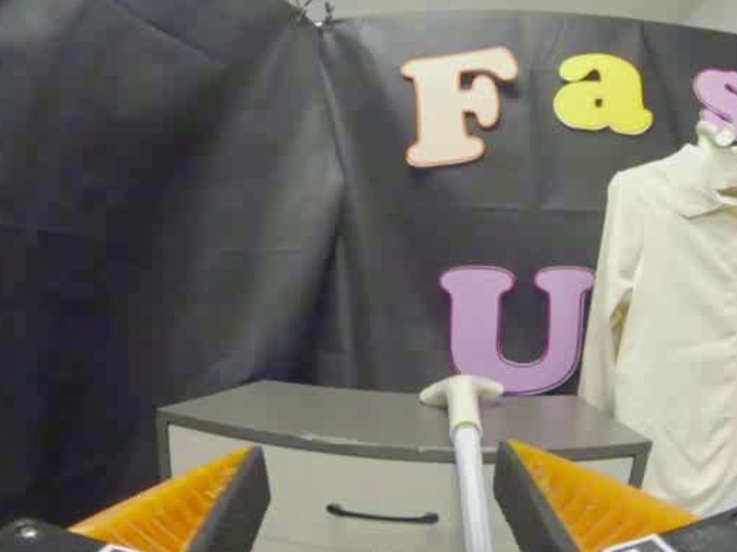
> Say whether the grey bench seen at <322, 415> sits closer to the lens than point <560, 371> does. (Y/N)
Y.
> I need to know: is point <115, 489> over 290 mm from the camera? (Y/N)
Y.
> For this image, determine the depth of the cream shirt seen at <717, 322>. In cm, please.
49.2
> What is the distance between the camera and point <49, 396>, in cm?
47.4
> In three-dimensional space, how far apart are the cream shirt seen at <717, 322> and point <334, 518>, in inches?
21.2
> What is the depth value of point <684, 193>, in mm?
536
